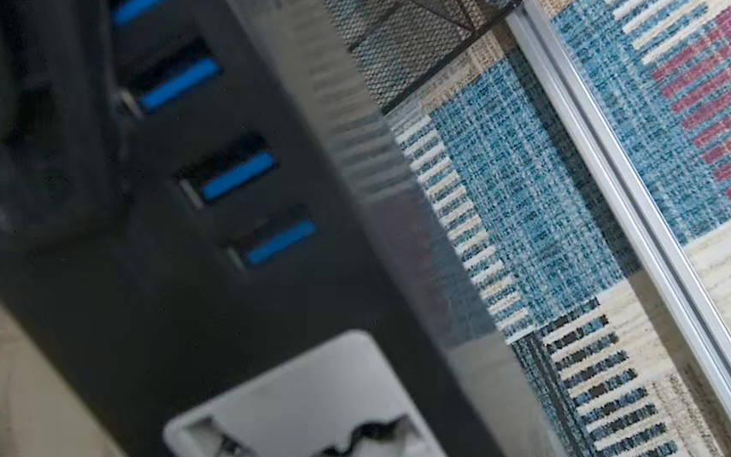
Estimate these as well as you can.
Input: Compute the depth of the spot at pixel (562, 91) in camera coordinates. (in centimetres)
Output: 44.3 centimetres
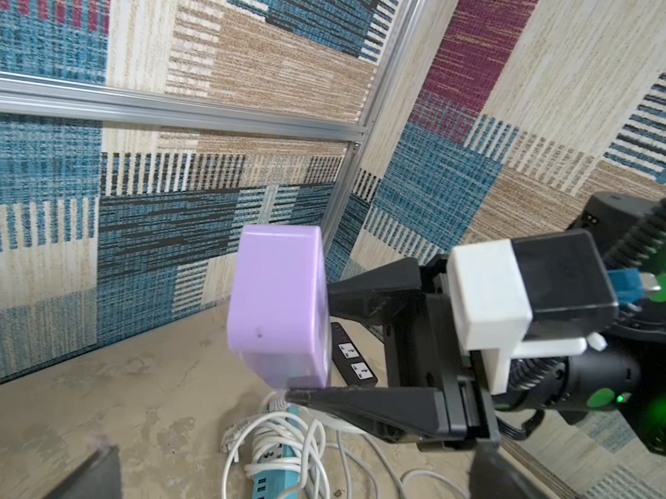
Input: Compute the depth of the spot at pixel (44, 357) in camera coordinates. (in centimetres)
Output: 47.2 centimetres
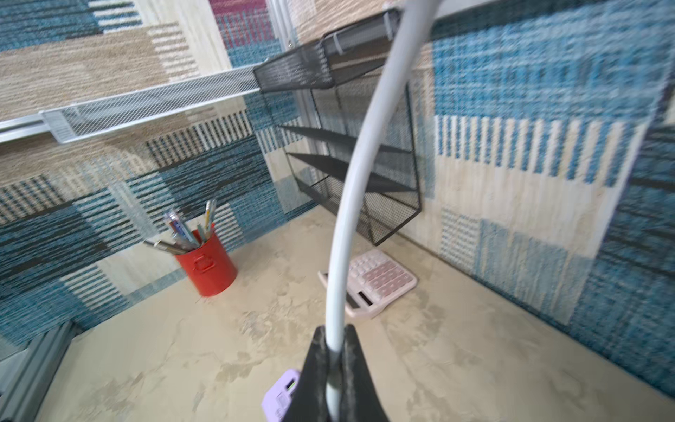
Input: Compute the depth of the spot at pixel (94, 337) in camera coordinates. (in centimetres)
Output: 51.5 centimetres
